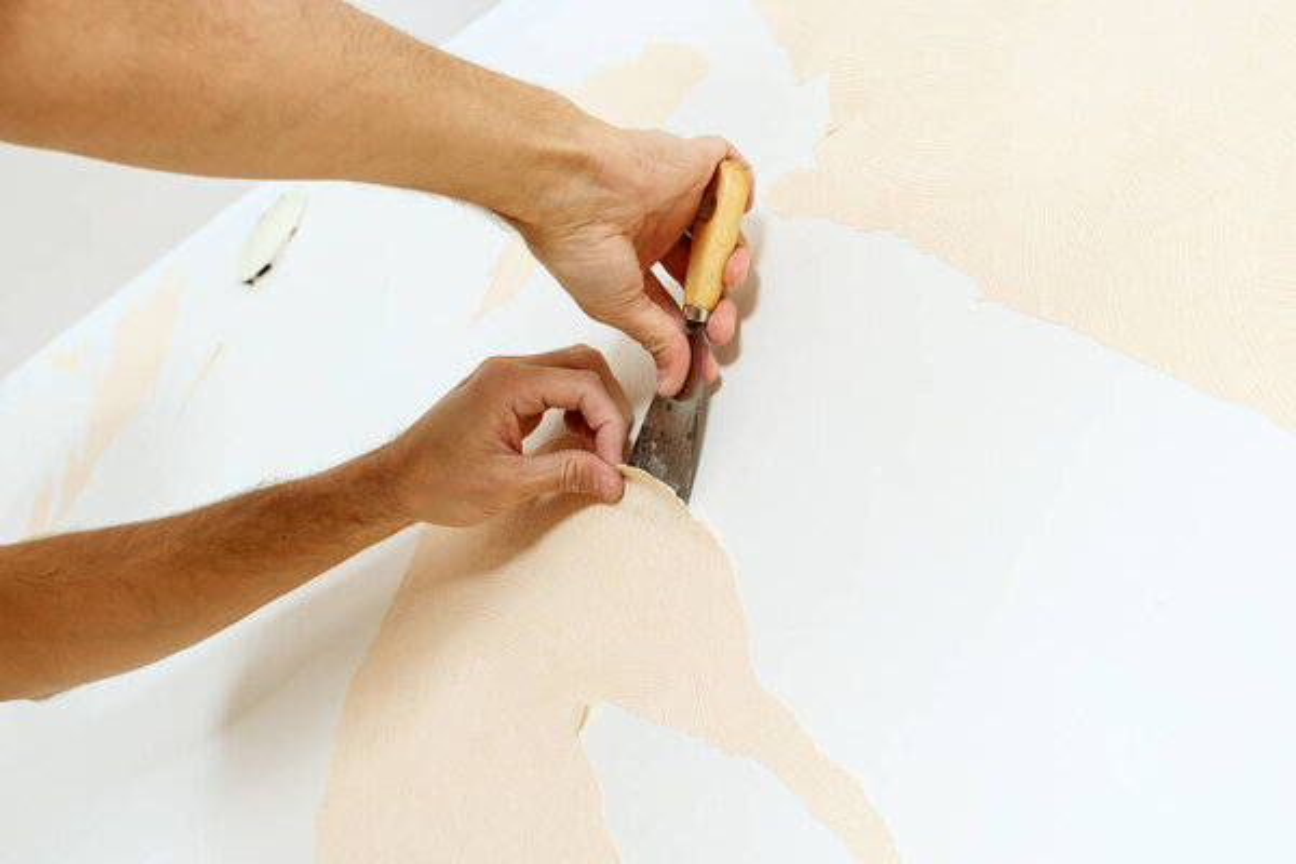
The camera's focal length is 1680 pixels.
The scraper handle at (716, 236) is approximately 25 millimeters in width.
Physically, the scraper handle at (716, 236) is about 92 millimeters in length.
The distance from the camera to the scraper is 958 millimeters.
The object referred to as the scraper is roughly 187 millimeters long.
